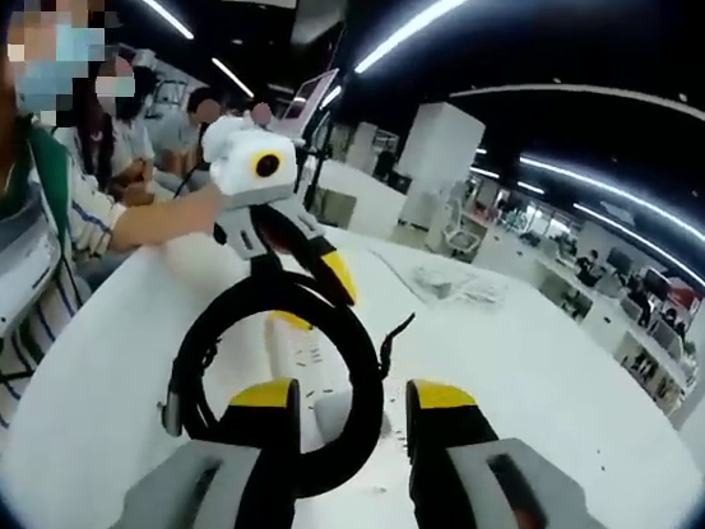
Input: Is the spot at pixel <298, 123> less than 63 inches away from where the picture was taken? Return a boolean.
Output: True
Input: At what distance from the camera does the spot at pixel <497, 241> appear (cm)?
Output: ~264.9 centimeters.
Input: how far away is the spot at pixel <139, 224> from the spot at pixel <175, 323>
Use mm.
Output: ~202 millimeters.
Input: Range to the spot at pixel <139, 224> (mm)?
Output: ~314 millimeters.
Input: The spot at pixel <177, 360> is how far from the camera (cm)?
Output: ~9.6 centimeters.
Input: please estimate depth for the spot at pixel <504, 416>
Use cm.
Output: ~25.0 centimeters.
